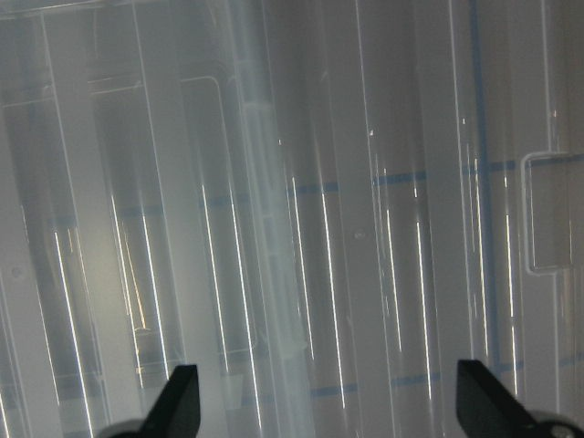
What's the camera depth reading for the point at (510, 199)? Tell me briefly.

Around 0.48 meters.

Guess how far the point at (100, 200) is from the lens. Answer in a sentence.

The point at (100, 200) sits about 0.46 meters away.

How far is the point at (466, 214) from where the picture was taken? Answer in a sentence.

It's roughly 0.48 meters from the lens.

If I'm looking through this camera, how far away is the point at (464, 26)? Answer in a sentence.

It's roughly 0.46 meters from the lens.

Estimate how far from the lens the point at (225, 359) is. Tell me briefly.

Estimated at 0.49 meters.

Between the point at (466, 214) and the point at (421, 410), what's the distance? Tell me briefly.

approx 0.24 meters

